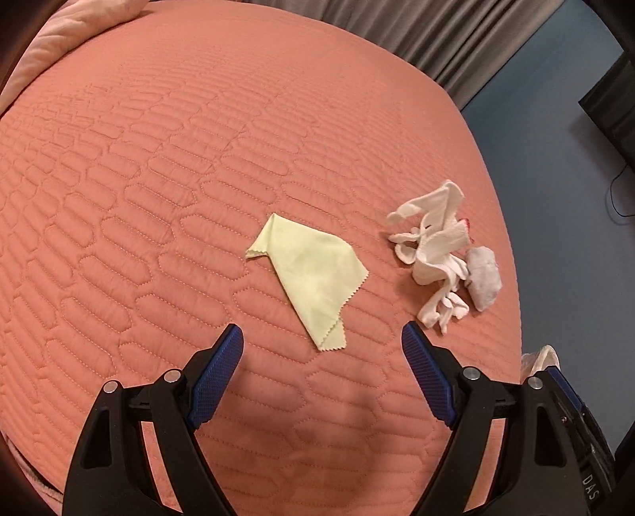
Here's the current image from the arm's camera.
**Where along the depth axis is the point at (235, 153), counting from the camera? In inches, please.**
roughly 8.2 inches

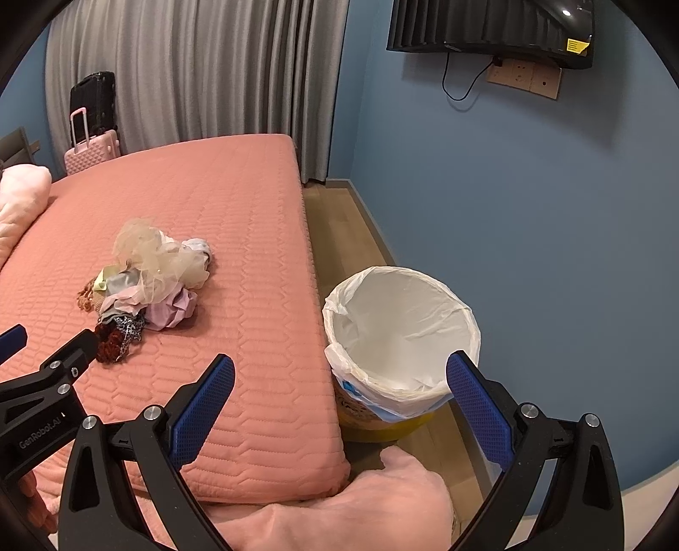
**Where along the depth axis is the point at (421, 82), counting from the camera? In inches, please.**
roughly 30.8 inches

